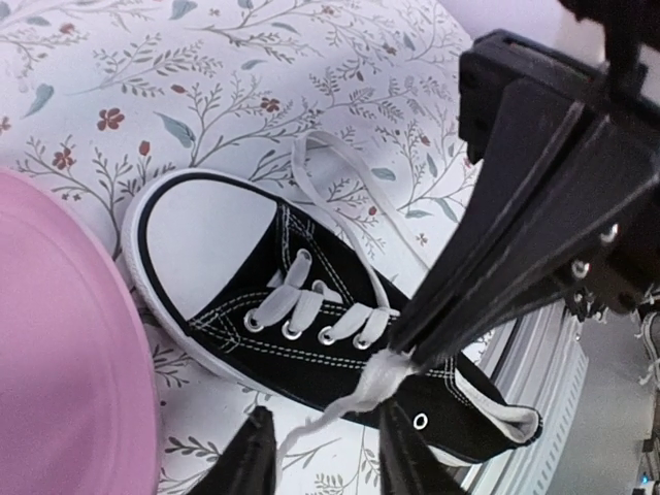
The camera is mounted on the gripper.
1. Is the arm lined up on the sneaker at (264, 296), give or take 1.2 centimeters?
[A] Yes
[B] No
B
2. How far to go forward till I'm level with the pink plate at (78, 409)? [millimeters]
8 millimeters
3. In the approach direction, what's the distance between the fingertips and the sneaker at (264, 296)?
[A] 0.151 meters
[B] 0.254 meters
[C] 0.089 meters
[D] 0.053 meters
D
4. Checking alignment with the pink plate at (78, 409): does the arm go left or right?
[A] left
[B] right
A
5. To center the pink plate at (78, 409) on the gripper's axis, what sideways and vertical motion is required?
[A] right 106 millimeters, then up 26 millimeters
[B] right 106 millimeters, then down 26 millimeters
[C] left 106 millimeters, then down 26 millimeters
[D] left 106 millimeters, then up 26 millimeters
C
